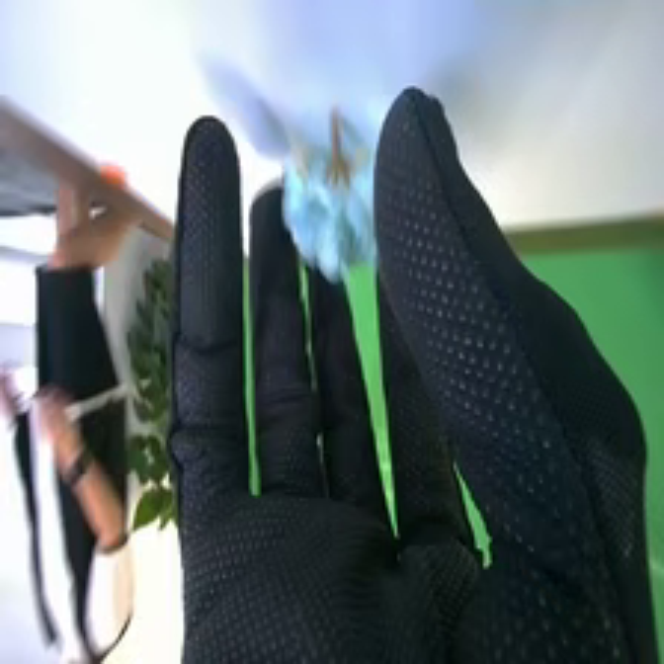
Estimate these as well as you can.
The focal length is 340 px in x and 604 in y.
**Question:** Say the depth of the leafy plant at <149, 386>. Round it. Reply in plain English.
**Answer:** It's about 2.5m away.

**Question:** Say the depth of the point at <158, 508>. Round it. Reply in plain English.
**Answer:** It's about 2.5m away.

**Question:** Give the 3D distance separating the leafy plant at <149, 386> and the point at <158, 508>. Round it. Reply in plain English.
**Answer:** approx 0.5m

